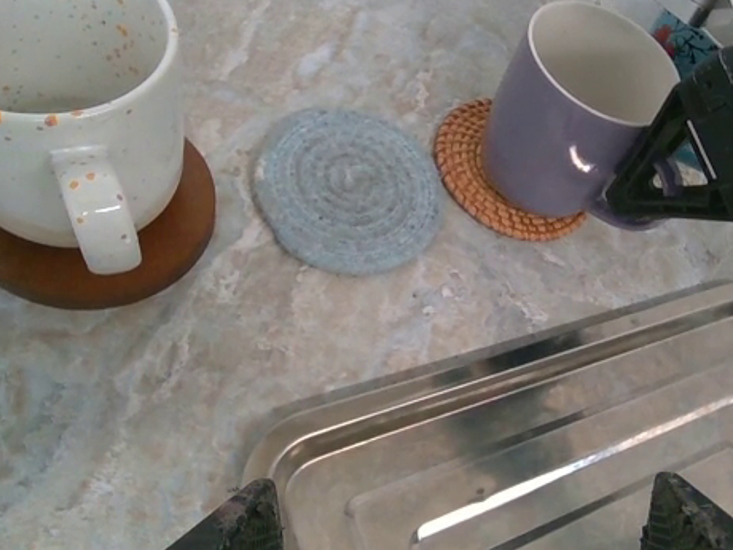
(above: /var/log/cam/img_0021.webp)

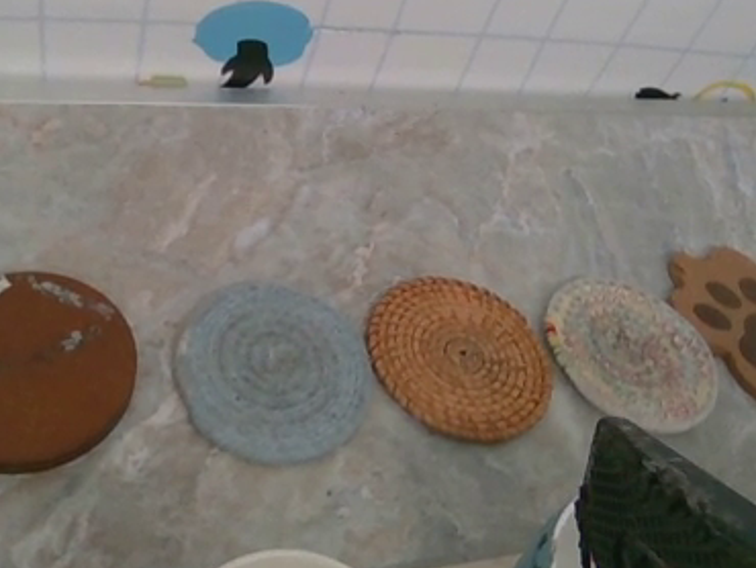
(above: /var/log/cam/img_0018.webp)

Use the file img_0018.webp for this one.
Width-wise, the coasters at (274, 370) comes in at 103mm.
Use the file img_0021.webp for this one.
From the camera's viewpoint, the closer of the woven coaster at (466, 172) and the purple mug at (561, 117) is the purple mug.
